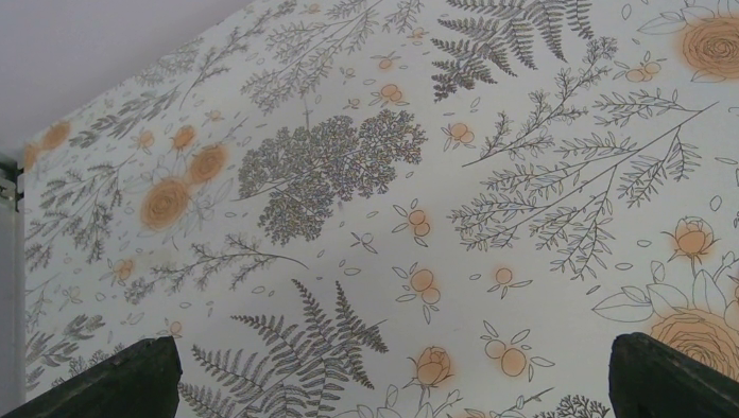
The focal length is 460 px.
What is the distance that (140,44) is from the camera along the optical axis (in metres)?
0.397

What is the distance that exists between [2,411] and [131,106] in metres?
0.243

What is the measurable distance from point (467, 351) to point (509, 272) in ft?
0.149

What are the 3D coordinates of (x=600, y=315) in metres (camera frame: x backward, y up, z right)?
(-0.213, -0.050, 0.109)

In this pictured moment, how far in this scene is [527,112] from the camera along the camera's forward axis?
26.9 centimetres

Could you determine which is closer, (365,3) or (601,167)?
(601,167)

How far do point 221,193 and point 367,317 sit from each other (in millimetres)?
139

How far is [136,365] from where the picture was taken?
83mm

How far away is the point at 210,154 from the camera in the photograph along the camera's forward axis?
1.101ft

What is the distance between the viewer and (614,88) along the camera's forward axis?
0.843 feet

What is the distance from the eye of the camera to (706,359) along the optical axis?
7.61 inches

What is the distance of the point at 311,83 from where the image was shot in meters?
0.333

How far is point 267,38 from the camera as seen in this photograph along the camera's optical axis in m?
0.368

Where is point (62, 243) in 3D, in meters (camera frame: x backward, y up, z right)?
(-0.346, -0.025, -0.228)

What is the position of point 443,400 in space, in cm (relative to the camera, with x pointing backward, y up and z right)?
(-22.1, -9.2, 3.5)

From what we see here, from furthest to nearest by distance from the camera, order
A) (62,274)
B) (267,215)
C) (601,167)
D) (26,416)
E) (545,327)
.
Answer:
1. (62,274)
2. (267,215)
3. (601,167)
4. (545,327)
5. (26,416)

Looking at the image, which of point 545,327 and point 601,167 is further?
point 601,167

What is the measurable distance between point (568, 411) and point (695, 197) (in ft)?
0.397

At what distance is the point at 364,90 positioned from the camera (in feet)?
1.032

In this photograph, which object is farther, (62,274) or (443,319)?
(62,274)

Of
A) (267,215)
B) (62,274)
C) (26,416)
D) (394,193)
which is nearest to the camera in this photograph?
(26,416)

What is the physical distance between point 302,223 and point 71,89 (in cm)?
27.6

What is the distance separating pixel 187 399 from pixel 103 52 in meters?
0.299
